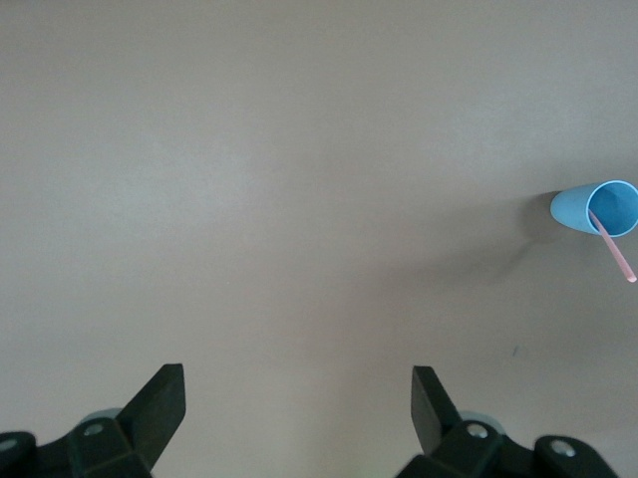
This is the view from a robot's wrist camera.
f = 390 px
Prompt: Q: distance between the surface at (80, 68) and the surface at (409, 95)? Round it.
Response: 0.51 meters

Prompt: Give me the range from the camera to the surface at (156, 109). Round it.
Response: 0.60 meters

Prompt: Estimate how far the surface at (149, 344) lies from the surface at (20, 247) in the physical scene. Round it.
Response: 0.26 meters

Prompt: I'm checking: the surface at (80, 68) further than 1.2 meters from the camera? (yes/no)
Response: No

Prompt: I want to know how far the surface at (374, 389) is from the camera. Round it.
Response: 0.66 meters

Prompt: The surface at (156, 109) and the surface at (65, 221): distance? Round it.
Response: 0.23 meters

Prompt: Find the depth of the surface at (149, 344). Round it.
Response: 0.64 meters

